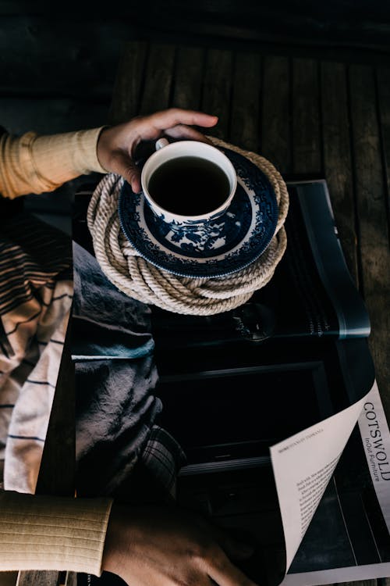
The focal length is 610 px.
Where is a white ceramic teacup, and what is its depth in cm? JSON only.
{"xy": [187, 151], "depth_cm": 56.2}
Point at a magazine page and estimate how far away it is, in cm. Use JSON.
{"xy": [309, 470], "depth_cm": 53.9}
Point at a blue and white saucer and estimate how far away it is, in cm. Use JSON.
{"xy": [212, 236], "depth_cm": 55.3}
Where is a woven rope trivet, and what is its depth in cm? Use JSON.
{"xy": [171, 284], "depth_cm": 56.7}
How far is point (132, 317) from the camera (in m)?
0.610
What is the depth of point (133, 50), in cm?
80.3
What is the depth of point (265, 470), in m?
0.570
